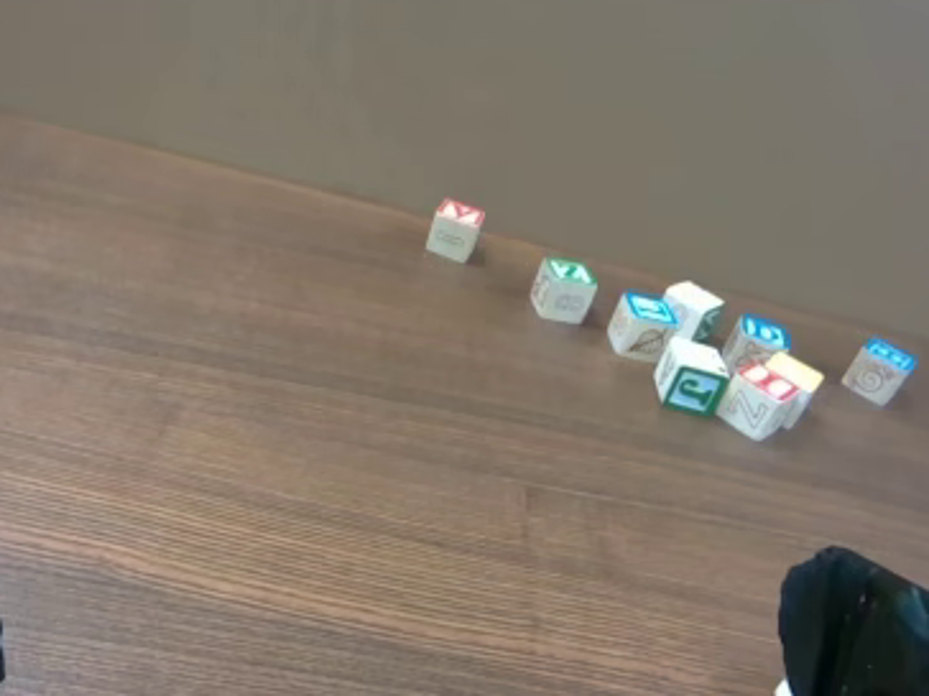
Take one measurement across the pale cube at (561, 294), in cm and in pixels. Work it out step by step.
True size ≈ 4.1 cm
Endpoints: (553, 321), (573, 260)
Apparent size = sqrt((573 - 553)^2 + (321 - 260)^2) = 64 px
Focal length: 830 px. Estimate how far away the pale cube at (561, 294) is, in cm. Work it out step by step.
Distance from the camera = focal length * true size / apparent size = 830 * 4.1 / 64 = 53.2 cm
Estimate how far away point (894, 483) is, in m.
0.47
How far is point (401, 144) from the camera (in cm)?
60.6
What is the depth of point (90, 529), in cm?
30.3
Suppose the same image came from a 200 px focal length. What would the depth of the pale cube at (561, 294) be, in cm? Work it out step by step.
Distance from the camera = focal length * true size / apparent size = 200 * 4.1 / 64 = 12.8 cm
